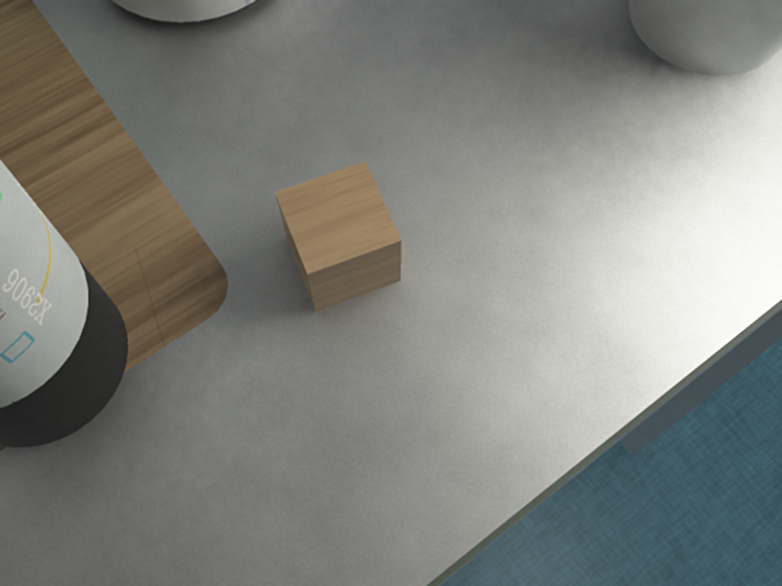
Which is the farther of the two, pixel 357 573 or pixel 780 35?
pixel 780 35

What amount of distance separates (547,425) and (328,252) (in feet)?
0.289

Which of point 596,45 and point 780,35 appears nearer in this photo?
point 780,35

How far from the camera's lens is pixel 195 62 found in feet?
1.056

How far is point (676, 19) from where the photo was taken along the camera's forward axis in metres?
0.297

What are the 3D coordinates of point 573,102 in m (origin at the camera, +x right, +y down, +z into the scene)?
(0.068, -0.072, 0.314)

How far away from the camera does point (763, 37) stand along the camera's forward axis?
29.3 cm

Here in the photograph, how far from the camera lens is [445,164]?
30.4cm

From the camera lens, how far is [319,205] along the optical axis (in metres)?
0.262

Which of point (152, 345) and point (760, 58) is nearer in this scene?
point (152, 345)

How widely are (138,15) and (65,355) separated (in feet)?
0.513

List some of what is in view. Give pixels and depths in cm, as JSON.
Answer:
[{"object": "block", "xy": [340, 235], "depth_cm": 25.8}]

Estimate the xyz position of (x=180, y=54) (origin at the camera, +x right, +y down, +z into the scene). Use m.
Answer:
(-0.081, -0.092, 0.323)

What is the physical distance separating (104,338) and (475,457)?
119 millimetres

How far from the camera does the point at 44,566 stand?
24.9cm

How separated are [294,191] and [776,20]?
172 millimetres

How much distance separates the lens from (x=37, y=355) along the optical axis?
0.218 meters

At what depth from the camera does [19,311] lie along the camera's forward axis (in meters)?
0.202
